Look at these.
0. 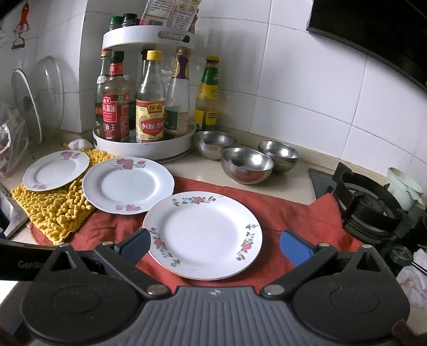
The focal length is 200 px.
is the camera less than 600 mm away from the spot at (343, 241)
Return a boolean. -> True
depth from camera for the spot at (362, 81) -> The z-distance from the camera to the spot at (362, 81) is 429 mm.
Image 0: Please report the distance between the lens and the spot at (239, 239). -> The range from the camera to the spot at (239, 239) is 277 mm.
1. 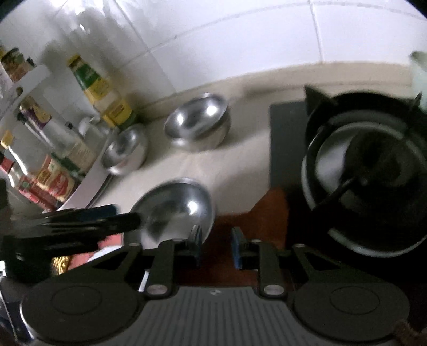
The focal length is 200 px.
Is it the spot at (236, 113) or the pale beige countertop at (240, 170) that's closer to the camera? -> Comparing the spot at (236, 113) with the pale beige countertop at (240, 170), the nearer to the camera is the pale beige countertop at (240, 170).
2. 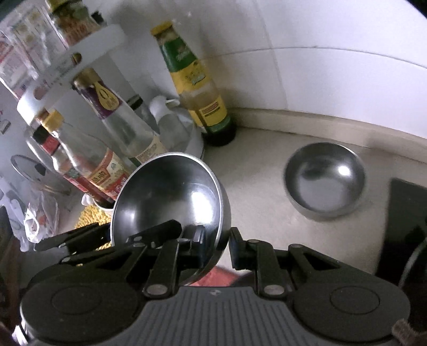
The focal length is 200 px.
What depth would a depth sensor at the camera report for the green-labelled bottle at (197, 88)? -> The distance from the camera to the green-labelled bottle at (197, 88) comes out to 302 mm.
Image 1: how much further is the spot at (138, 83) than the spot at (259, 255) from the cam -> Subtracting the depth of the spot at (259, 255) from that of the spot at (138, 83) gives 318 mm.
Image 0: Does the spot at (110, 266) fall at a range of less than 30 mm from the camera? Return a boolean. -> False
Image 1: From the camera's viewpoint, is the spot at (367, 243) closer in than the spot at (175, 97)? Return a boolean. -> True
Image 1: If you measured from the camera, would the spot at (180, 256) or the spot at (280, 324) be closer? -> Between the spot at (180, 256) and the spot at (280, 324), the lens is nearest to the spot at (280, 324).
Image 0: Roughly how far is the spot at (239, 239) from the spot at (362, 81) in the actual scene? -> The segment joining the spot at (239, 239) and the spot at (362, 81) has a length of 595 mm.
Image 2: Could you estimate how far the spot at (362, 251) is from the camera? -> The camera sees the spot at (362, 251) at a depth of 189 mm.
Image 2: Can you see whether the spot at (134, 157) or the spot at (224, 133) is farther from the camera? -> Out of the spot at (134, 157) and the spot at (224, 133), the one further from the camera is the spot at (224, 133).
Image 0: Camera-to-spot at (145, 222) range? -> The camera sees the spot at (145, 222) at a depth of 267 mm.
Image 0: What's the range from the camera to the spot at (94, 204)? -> Looking through the camera, the spot at (94, 204) is about 268 mm away.
